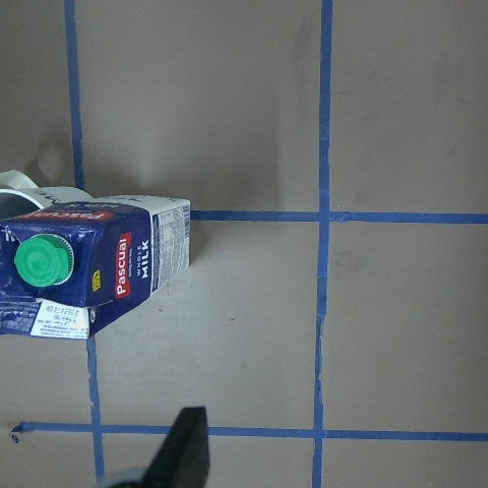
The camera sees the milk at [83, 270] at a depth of 0.285 meters.
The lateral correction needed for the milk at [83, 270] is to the left.
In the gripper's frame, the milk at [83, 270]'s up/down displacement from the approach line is 0.027 meters up.
